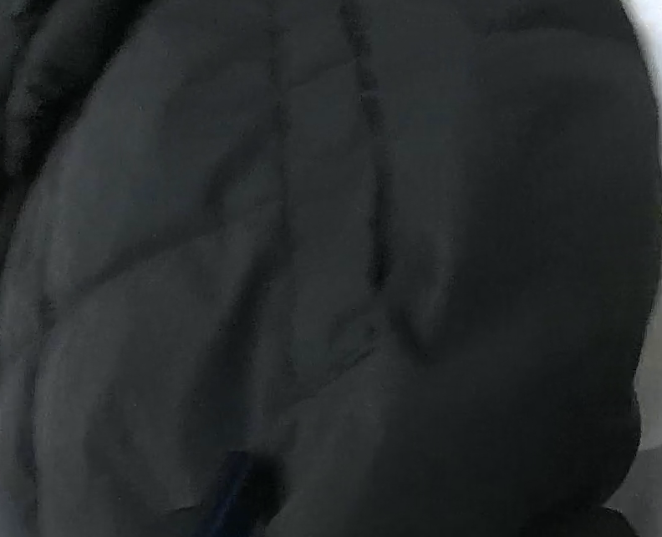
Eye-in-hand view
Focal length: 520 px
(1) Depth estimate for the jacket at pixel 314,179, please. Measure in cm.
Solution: 13 cm
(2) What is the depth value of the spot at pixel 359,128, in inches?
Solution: 5 in
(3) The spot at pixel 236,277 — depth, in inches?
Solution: 5 in
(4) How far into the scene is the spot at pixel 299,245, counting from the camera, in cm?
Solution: 13 cm
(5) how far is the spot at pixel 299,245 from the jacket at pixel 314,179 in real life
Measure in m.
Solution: 0.02 m
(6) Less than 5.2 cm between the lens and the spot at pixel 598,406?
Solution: no
